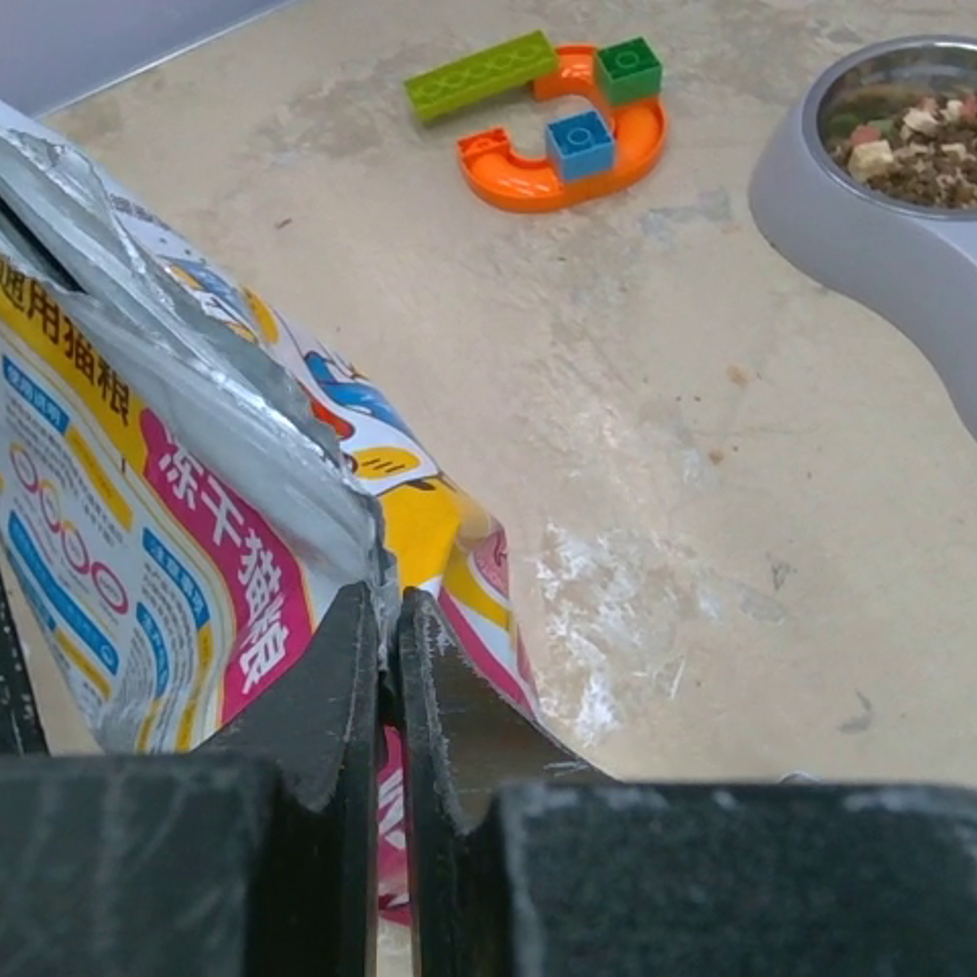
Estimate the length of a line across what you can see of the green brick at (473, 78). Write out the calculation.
Physical span ≈ 9.5 cm
Edges: (412, 102), (553, 48)
Apparent span = sqrt((553 - 412)^2 + (102 - 48)^2) = 151 px
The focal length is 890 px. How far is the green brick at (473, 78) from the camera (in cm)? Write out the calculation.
Depth = focal length * physical span / apparent span = 890 * 9.5 / 151 = 56.0 cm
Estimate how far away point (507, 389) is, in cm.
47.8
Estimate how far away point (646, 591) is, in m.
0.414
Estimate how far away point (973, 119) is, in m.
0.475
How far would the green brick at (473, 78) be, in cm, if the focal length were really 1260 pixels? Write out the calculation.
Depth = focal length * physical span / apparent span = 1260 * 9.5 / 151 = 79.3 cm
